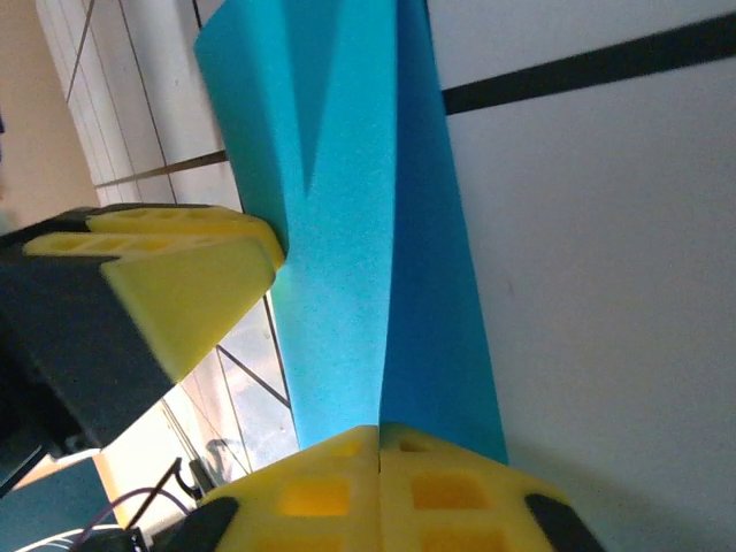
### Between the point at (214, 461) and the point at (44, 391), which is further from where the shot was taken?
point at (214, 461)

### Please report the distance between the lens and the point at (328, 194). Report lengths in cm. Digits only.
10.6

### For this image, determine the depth of the point at (346, 232). Report lengths in cm. Digits only.
10.4

### How far off is the point at (240, 193) from whoever took this picture? Report lengths in cm. Digits only.
15.7

### Is the gap between the camera and the point at (22, 301) smaller than 20 centimeters?
Yes

### Tell me how far into the scene the point at (304, 169) sits, measured from the camera. Report lengths in cm. Digits only.
11.2

